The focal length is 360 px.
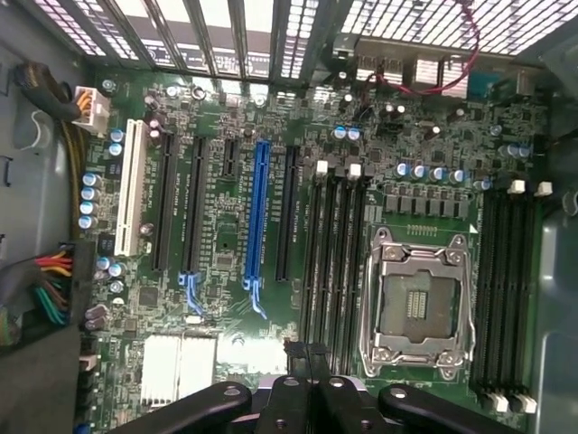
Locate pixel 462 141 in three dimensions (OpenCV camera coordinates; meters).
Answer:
(0.125, -0.057, 0.253)

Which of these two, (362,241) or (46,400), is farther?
(362,241)

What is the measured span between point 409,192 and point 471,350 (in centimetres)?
11.8

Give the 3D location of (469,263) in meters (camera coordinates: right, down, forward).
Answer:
(0.127, 0.030, 0.249)

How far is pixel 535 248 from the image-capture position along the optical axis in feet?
0.84

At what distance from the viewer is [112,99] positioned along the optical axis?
234 millimetres

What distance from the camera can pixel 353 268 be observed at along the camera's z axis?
243 millimetres

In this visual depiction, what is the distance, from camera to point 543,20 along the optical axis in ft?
0.59

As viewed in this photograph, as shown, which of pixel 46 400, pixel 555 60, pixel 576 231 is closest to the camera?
pixel 46 400

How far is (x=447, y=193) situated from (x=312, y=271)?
0.11m

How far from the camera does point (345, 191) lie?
240 millimetres

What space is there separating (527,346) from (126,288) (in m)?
0.28

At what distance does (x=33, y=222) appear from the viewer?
198 millimetres

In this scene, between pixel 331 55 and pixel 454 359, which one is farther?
pixel 454 359

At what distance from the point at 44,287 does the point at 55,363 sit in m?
0.04

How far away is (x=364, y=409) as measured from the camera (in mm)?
85

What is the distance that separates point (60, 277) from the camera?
0.670ft

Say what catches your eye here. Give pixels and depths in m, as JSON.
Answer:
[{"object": "open CPU socket", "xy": [417, 303], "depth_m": 0.246}, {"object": "motherboard", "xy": [226, 226], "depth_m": 0.239}, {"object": "thin dark ram stick", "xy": [332, 271], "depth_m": 0.243}]
